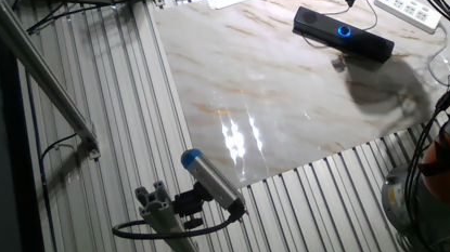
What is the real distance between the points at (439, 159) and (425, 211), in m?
0.260
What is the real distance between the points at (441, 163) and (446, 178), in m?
0.030
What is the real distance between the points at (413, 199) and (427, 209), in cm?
3.9
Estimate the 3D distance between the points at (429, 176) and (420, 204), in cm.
21.6
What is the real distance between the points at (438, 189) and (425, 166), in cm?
5.1
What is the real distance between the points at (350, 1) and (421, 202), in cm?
53.3
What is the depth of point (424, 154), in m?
0.999
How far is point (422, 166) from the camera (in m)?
0.997
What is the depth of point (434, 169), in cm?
96.5
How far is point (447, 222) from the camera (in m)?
1.157
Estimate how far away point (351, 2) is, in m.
1.308
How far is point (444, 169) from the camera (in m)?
0.947
